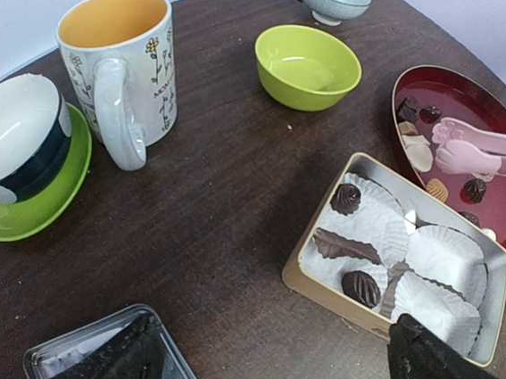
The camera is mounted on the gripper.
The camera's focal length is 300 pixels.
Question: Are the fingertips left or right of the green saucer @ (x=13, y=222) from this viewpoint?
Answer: right

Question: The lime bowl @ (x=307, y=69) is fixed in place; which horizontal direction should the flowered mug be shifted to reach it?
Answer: right

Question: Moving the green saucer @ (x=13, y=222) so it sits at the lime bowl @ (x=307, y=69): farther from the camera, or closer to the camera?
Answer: farther

